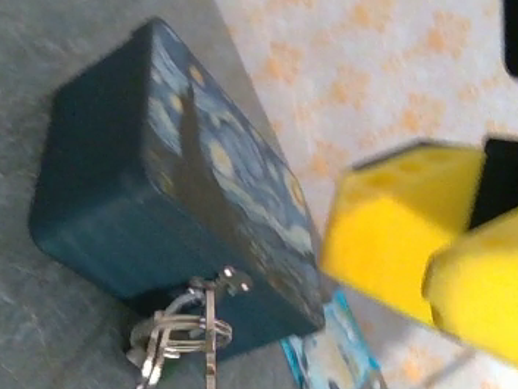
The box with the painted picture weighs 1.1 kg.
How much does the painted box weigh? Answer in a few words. 1.1 kg
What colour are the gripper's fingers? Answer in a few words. Yellow
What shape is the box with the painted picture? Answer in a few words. Rectangular with rounded corners
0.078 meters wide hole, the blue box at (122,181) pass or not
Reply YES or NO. NO
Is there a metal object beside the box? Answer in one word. Yes
